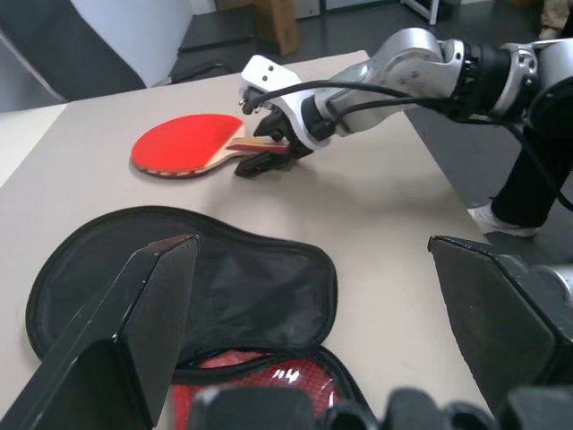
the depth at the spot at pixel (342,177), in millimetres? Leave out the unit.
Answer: 399
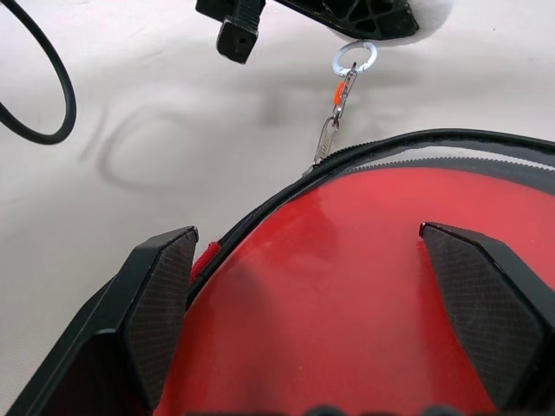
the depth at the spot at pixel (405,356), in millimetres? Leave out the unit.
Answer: 86
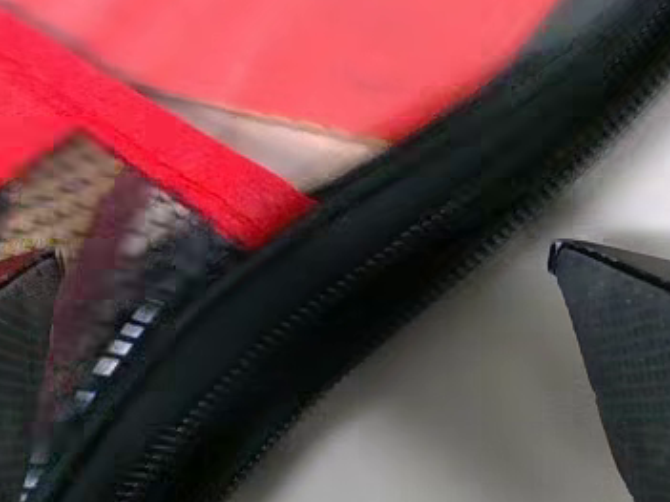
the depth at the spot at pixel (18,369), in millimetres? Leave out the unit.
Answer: 82
